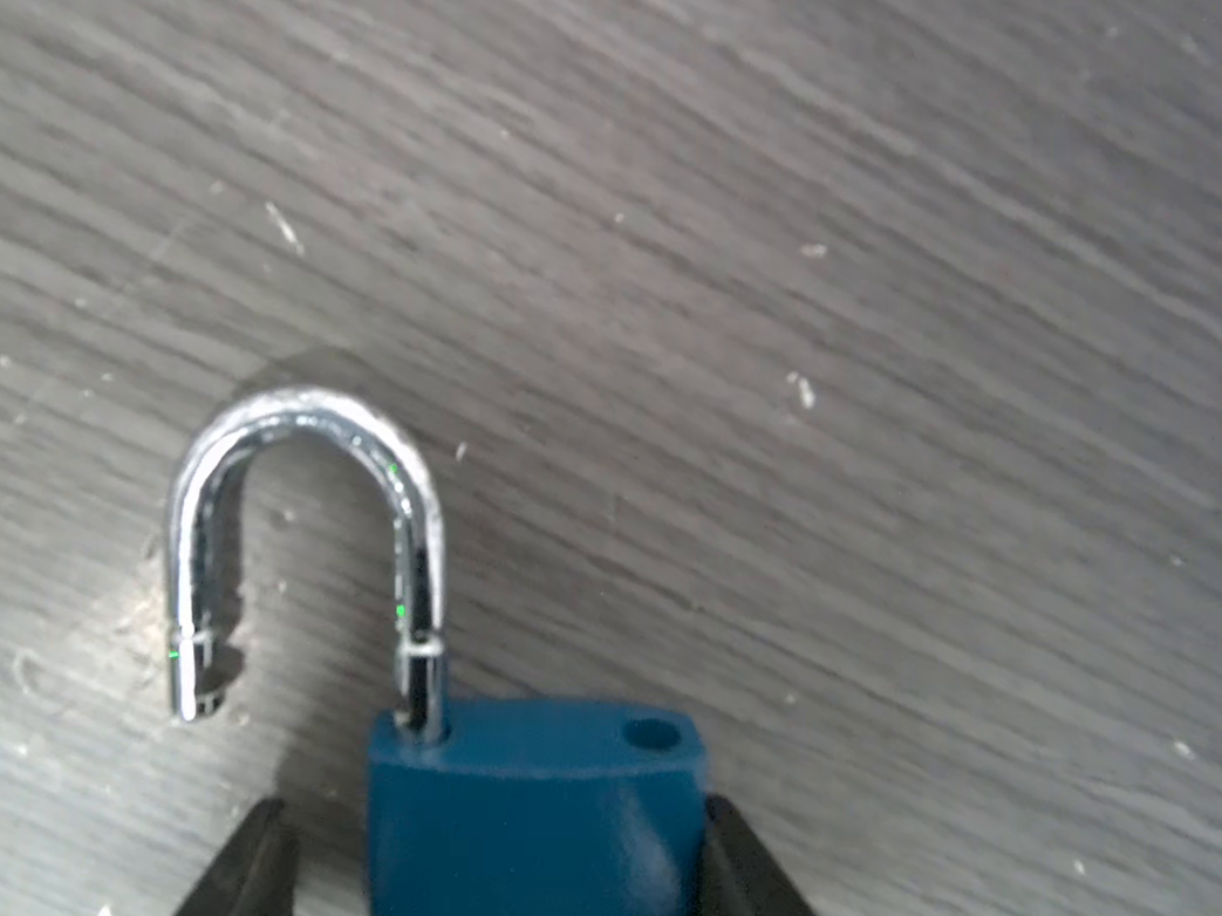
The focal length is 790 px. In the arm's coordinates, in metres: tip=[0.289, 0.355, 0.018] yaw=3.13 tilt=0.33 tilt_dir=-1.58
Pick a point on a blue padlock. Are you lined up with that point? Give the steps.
Blue padlock: at (533, 881)
Where the gripper would land: (484, 838)
Offset right in the image ~ 0.006 m
Offset up in the image ~ 0.004 m
Image right, in the arm's axes = (cos(yaw), sin(yaw)) = (cos(3.13), sin(3.13)) = (-1.000, 0.012)
Image up, in the arm's axes = (-sin(yaw), cos(yaw)) = (-0.012, -1.000)
Move = offset right * image right + offset up * image up = 0.006 * (-1.000, 0.012) + 0.004 * (-0.012, -1.000) = (-0.006, -0.004) m
Goal = tip + move = (0.289, 0.355) + (-0.006, -0.004) = (0.283, 0.351) m
Distance to move = sqrt((-0.006)**2 + (-0.004)**2) = 0.007 m
Lined up (within 0.02 m)? 0.007 < 0.02, so yes
